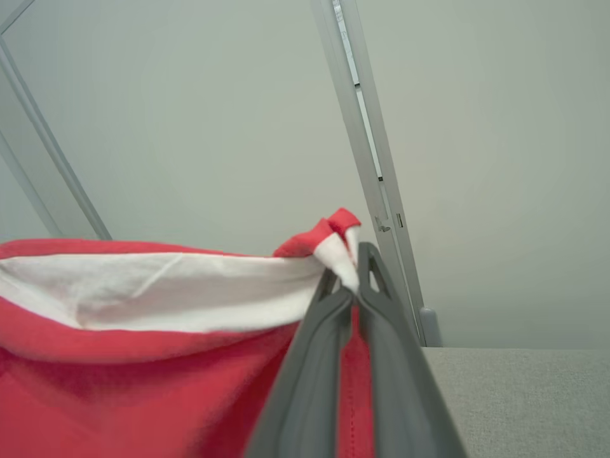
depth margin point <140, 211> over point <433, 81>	49.3 cm
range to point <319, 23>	58.2 cm
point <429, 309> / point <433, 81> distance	52.2 cm
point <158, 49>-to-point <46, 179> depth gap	38.1 cm
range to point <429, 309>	75.1 cm
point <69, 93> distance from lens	94.8 cm
